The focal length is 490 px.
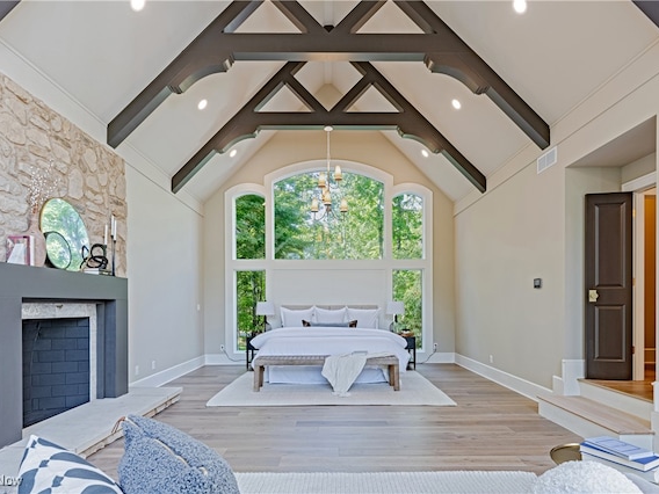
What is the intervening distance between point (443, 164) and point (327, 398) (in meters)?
4.35

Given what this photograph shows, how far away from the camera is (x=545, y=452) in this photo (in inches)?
138

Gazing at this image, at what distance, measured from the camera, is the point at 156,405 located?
455 centimetres

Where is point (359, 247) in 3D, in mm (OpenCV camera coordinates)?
(542, 11, 8977)

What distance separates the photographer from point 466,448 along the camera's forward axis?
142 inches

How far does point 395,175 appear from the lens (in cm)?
901

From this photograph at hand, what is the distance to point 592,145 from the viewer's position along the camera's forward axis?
4.43m

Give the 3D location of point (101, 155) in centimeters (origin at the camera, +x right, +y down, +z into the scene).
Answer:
(-228, -91, 491)

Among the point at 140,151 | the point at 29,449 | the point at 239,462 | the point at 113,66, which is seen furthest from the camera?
the point at 140,151

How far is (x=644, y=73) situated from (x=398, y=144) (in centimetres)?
529

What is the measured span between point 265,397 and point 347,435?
1721 mm

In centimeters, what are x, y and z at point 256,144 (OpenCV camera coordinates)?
(-129, -183, 873)

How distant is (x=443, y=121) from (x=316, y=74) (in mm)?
2499

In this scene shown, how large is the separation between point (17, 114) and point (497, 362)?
19.9 ft

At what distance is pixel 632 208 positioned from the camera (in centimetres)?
489

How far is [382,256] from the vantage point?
8914mm

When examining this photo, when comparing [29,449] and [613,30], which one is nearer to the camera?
[29,449]

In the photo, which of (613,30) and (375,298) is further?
(375,298)

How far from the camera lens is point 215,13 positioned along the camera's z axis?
494 centimetres

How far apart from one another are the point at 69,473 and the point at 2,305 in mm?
2601

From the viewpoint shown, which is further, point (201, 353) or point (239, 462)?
point (201, 353)

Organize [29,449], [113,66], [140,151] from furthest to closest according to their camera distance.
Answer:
[140,151] → [113,66] → [29,449]

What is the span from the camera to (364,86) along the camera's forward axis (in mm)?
6949
